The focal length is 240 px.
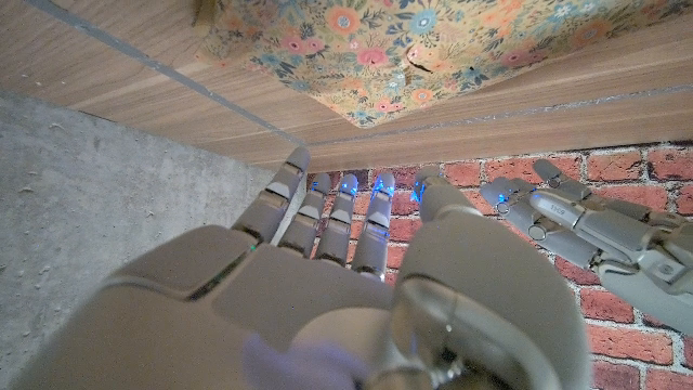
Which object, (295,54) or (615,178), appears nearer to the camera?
(295,54)

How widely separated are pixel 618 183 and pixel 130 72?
0.850m

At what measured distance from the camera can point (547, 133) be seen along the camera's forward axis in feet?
1.465

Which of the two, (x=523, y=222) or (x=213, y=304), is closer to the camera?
(x=213, y=304)

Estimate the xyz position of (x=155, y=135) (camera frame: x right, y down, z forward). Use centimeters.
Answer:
(-36.4, -11.6, 44.8)

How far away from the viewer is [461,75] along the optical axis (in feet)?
0.707

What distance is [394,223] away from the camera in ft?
2.239

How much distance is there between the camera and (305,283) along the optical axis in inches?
2.63

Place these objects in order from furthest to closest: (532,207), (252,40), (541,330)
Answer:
(532,207) > (252,40) > (541,330)

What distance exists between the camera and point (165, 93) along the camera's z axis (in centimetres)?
30.3

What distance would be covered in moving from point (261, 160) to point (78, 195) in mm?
331

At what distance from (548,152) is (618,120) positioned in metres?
0.167

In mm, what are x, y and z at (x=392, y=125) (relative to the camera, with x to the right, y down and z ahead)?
(69, -120, 401)

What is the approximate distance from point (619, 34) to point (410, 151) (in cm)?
36.9

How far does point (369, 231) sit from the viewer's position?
0.128 m

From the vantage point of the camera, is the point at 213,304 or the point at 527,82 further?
the point at 527,82

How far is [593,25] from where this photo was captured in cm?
16.8

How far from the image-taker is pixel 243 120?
1.257ft

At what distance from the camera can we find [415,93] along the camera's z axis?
24.3cm

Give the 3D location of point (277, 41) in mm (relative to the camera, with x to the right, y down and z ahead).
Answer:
(-53, -107, 173)

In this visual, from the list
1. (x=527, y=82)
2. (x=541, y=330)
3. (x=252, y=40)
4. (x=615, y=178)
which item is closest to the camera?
(x=541, y=330)

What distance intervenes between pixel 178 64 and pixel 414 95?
0.244 metres

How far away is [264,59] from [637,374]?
0.829 m
